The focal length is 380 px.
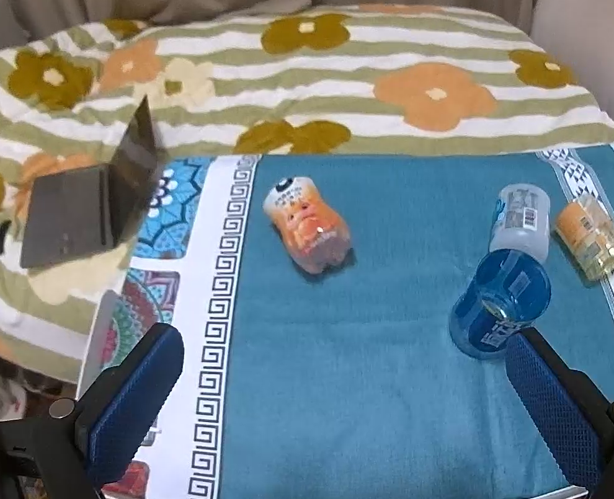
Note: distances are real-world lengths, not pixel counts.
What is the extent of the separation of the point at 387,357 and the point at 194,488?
22.0cm

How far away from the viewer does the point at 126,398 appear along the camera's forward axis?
7.8cm

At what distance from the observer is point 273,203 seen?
395mm

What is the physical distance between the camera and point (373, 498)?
270 millimetres

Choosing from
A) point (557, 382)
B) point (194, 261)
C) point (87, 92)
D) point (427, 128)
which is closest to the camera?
point (557, 382)

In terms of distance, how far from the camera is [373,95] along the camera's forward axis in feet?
2.783

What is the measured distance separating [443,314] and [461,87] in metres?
0.725

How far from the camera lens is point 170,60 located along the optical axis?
41.40 inches

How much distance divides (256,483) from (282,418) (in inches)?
2.63

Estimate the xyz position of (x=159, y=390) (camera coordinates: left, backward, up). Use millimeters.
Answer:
(41, -95, -39)

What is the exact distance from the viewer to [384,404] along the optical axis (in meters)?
0.319

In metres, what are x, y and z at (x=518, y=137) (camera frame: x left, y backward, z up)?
(-0.480, -0.745, 0.252)

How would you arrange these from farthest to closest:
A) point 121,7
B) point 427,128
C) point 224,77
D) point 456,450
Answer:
1. point 121,7
2. point 224,77
3. point 427,128
4. point 456,450

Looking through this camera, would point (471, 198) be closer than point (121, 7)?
Yes

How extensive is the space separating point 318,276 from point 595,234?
0.308 m

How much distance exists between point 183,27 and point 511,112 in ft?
3.624

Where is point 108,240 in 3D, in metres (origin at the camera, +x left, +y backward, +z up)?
(0.419, -0.724, 0.012)

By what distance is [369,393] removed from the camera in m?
0.327

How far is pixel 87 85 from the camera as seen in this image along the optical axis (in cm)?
107.9

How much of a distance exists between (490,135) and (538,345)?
801mm

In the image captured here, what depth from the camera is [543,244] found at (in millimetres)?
329

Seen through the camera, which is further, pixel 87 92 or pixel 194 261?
pixel 87 92
